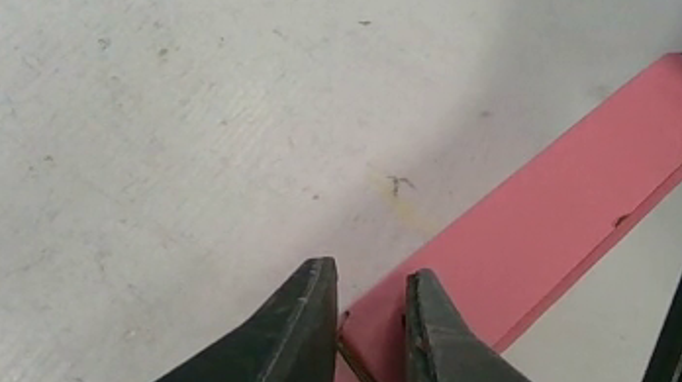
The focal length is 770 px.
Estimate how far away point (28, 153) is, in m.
0.21
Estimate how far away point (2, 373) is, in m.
0.19
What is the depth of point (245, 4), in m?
0.26
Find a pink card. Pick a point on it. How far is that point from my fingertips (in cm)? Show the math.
Where the fingertips would meet: at (367, 283), depth ≈ 14.9 cm
Pink card: at (522, 245), depth ≈ 16.3 cm
Ahead = object depth - fingertip depth = 16.3 - 14.9 = 1.4 cm
Right of the fingertips ≈ 3.2 cm
Down from the fingertips ≈ -0.6 cm
Total distance = √(ahead² + right² + down²) = √(1.4² + 3.2² + (-0.6)²) = 3.5 cm
